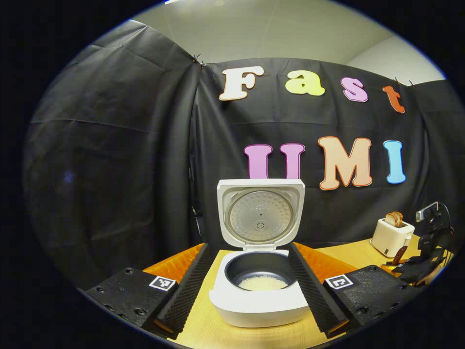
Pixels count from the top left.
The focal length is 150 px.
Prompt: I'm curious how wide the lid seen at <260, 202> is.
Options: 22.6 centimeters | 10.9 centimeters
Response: 22.6 centimeters

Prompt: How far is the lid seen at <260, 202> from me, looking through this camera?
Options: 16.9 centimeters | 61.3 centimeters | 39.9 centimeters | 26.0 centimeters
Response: 39.9 centimeters

